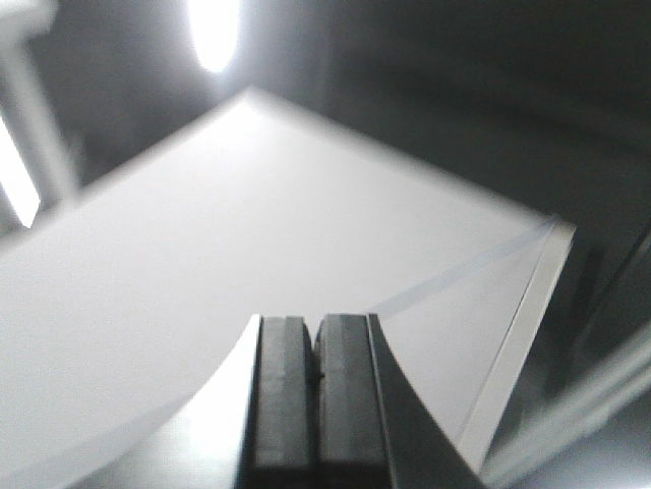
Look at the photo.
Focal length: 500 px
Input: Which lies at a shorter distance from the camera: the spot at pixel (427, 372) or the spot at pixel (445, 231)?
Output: spot at pixel (427, 372)
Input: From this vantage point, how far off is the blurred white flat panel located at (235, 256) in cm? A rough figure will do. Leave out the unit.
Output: 64
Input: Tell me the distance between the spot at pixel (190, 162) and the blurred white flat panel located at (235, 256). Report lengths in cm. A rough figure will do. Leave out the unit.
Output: 21
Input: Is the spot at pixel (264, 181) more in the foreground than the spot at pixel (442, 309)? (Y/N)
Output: N.
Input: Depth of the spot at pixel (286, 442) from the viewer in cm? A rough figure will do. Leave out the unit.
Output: 8
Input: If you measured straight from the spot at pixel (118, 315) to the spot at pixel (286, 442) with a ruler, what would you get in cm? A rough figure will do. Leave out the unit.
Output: 52
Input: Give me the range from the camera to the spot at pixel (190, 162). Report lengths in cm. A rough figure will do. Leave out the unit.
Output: 77
